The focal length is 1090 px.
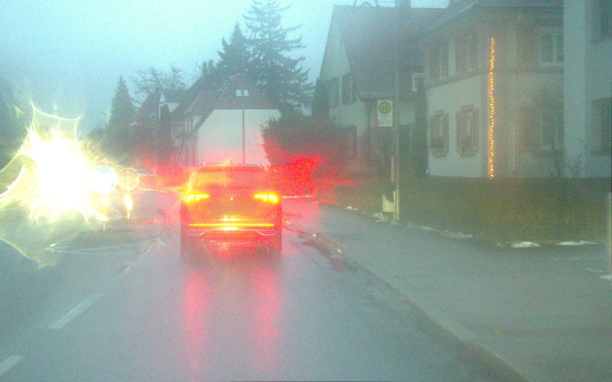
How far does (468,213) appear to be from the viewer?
71.8ft

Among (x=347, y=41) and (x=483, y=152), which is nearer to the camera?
(x=483, y=152)

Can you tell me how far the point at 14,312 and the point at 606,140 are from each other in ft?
65.1

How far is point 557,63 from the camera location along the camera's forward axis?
36.3 m

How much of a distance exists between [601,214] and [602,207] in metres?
0.15

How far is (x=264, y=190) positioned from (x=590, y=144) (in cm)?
1276

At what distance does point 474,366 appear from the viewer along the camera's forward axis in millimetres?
8634

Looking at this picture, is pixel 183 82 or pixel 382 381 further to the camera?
pixel 183 82

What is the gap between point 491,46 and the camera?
3664 centimetres

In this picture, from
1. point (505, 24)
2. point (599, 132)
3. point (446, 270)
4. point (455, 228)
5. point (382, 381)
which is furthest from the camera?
point (505, 24)

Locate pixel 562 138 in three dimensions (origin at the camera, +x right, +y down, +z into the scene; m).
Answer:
(8.15, -1.54, 34.44)

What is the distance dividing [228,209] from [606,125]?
1304 centimetres

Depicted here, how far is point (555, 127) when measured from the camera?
3636 centimetres

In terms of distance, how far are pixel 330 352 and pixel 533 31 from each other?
28.9m

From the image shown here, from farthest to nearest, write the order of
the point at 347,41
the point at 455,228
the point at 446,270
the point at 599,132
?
the point at 347,41, the point at 599,132, the point at 455,228, the point at 446,270

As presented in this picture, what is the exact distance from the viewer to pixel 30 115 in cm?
2313

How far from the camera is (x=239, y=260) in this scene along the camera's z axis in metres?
18.3

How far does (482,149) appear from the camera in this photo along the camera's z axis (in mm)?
37465

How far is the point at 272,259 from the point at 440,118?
25843 millimetres

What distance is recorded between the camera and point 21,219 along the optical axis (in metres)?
23.2

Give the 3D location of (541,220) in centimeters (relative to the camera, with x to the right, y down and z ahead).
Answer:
(412, 58, 1894)

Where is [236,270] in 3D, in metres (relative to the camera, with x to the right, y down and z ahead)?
(-1.13, 1.39, 18.35)

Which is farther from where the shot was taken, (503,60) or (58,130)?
(503,60)
